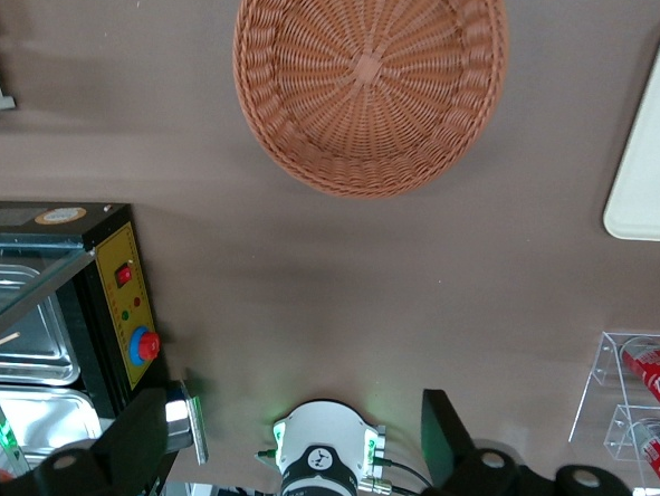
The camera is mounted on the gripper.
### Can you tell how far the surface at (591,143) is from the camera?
roughly 21.0 in

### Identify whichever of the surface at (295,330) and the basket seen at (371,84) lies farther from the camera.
the surface at (295,330)

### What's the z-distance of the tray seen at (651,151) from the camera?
roughly 20.9 in

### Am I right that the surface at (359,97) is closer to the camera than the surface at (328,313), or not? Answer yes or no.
yes

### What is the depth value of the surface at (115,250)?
roughly 22.9 in

